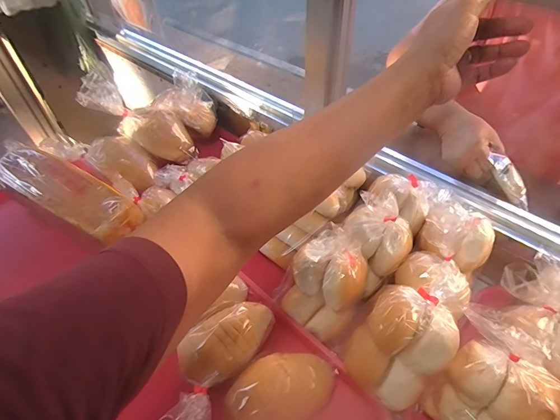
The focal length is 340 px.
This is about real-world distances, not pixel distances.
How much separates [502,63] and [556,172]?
49.3cm

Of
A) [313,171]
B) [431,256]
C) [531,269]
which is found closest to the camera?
[313,171]

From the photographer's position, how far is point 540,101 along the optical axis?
0.67 meters

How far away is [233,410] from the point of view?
0.43m

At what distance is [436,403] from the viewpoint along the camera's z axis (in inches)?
17.10

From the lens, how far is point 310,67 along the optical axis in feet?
1.94

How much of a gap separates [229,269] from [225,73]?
0.85m

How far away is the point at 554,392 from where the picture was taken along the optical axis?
1.218 feet

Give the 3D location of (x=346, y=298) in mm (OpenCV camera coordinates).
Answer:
(90, 120, 468)

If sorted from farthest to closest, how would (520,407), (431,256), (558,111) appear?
(558,111)
(431,256)
(520,407)

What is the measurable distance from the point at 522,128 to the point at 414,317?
1.663ft

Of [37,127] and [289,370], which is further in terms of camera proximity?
[37,127]

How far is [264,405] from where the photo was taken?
423 millimetres

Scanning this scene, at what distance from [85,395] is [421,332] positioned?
35.5 cm

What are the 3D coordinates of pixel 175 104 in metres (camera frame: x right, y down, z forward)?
(-0.235, -0.237, 0.771)

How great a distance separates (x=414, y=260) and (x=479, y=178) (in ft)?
0.79

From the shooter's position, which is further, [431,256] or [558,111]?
[558,111]

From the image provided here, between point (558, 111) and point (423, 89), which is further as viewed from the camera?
point (558, 111)

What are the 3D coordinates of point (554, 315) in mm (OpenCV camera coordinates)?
(349, 134, 437)

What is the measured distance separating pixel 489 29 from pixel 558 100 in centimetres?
45.7

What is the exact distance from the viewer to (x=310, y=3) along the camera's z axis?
20.52 inches

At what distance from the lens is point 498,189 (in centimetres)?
59.4

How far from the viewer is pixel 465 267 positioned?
1.644 ft
